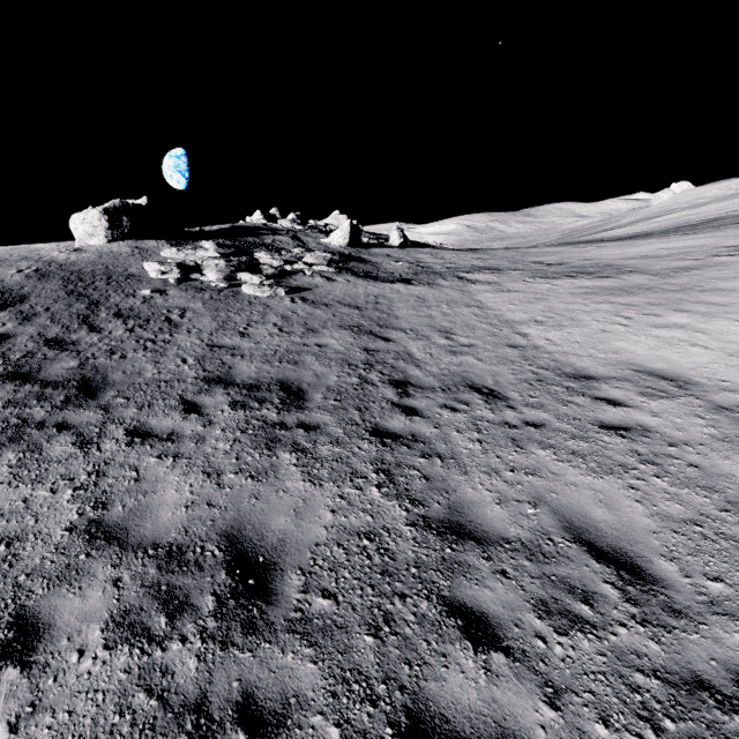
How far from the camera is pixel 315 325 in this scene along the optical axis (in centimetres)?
1195

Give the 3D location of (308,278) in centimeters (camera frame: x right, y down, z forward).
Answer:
(-292, -437, 1783)

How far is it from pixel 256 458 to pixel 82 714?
3.22m

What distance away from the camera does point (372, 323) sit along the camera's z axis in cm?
1238

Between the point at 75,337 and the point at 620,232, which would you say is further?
the point at 620,232

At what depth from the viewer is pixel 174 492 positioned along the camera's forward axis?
5094 mm

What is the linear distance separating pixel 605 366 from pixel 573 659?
24.2 feet

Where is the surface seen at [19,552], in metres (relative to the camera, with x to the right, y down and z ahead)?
(-3.97, 2.07, 4.19)

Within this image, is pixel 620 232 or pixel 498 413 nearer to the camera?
pixel 498 413

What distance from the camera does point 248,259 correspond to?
20.2 meters

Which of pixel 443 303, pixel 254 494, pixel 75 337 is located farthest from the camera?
pixel 443 303

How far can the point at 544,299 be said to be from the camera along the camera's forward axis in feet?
46.4

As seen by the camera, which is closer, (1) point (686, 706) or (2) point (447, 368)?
(1) point (686, 706)

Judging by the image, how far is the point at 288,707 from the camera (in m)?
2.94

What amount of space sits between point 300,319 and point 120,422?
22.0 feet

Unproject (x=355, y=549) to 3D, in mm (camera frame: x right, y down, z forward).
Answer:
(-170, 2118, 4359)

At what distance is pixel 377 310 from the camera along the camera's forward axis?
13.9m

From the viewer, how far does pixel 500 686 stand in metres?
3.11

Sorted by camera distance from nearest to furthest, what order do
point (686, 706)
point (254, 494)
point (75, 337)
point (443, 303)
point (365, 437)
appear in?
point (686, 706) → point (254, 494) → point (365, 437) → point (75, 337) → point (443, 303)

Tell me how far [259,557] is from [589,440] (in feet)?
18.2

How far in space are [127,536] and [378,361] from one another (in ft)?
21.0

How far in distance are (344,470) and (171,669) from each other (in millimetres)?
2963

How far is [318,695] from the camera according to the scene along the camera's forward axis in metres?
3.02
